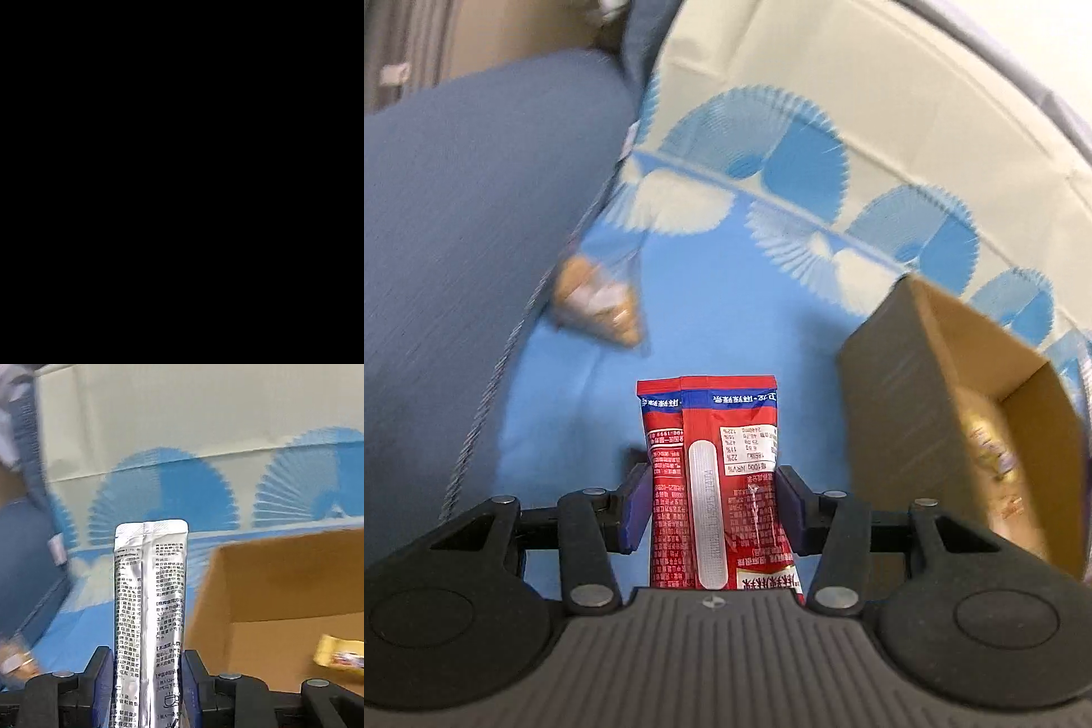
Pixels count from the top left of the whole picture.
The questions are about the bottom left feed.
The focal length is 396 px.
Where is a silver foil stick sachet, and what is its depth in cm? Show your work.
Pixel: (149, 634)
Opposite edges: (114, 642), (183, 643)
Size in the image = √((183 − 114)² + (643 − 642)²) = 69 px
Real size ≈ 2.2 cm
Depth = focal length × real size ÷ size in the image = 396 × 2.2 ÷ 69 = 12.6 cm
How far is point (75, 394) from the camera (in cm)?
67.2
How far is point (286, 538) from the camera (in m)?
0.39
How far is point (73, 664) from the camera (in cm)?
51.0
